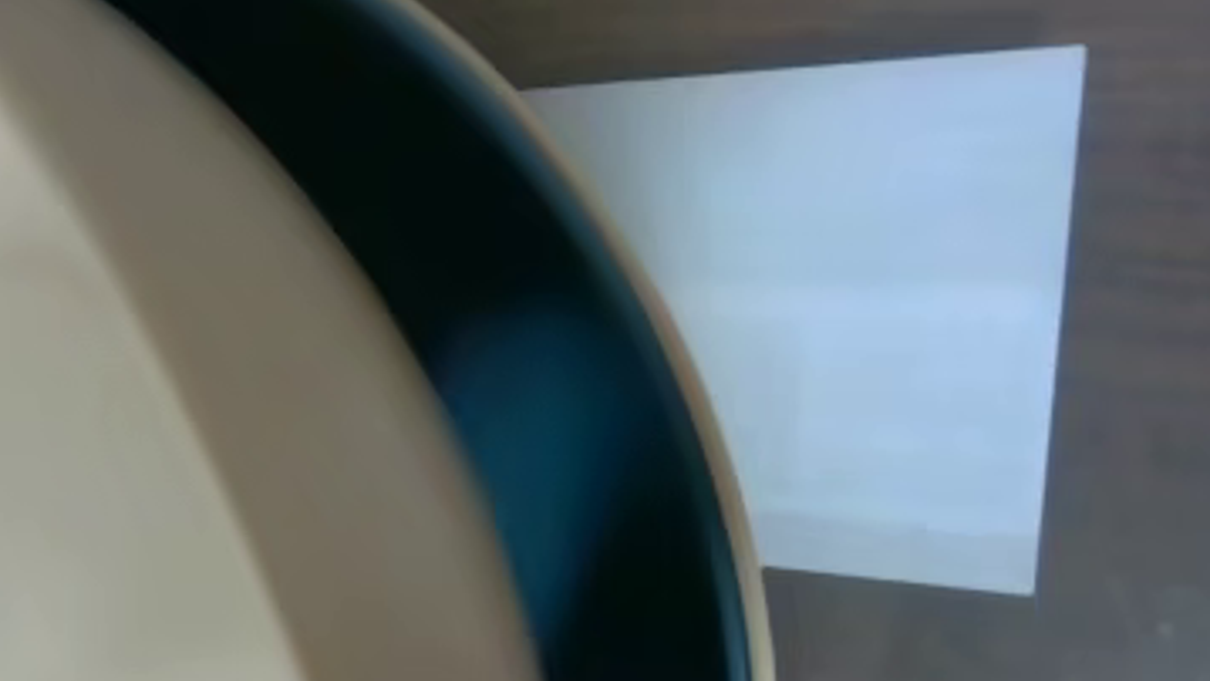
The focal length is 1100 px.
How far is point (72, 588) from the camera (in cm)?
13.1
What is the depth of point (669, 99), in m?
0.163
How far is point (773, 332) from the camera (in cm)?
16.3
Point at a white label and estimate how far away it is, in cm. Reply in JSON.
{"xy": [867, 325], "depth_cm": 15.7}
